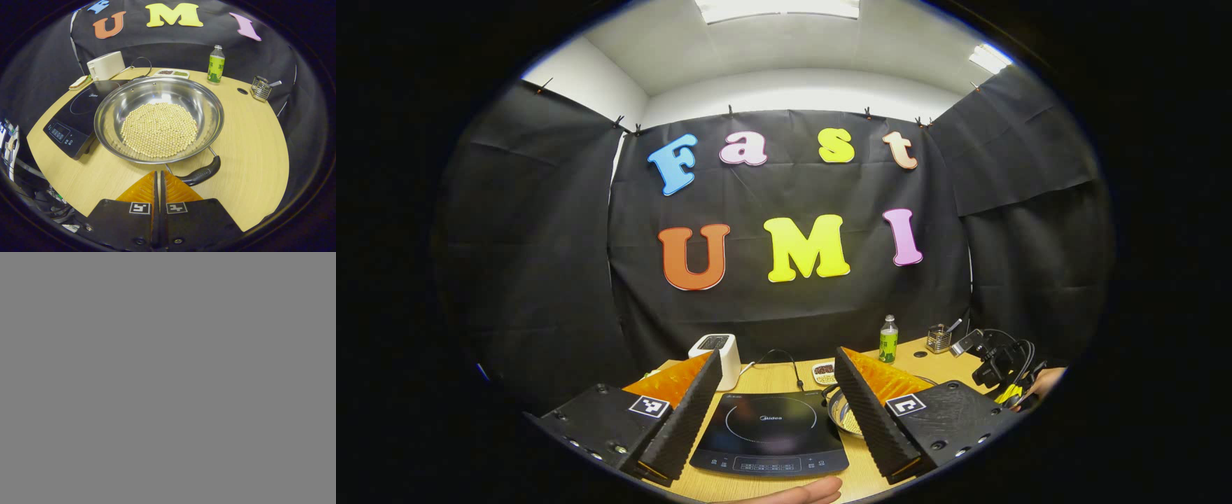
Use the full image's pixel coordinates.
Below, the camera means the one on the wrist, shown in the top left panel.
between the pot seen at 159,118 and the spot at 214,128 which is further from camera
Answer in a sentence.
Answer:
The farther one is the pot seen at 159,118.
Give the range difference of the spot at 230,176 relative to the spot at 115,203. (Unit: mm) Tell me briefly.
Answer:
Approximately 125 millimeters.
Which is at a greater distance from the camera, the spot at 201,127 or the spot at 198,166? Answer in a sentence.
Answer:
That would be the spot at 201,127.
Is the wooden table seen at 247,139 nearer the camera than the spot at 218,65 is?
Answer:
Yes
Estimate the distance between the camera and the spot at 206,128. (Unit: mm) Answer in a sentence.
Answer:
The camera is 231 millimeters from the spot at 206,128.
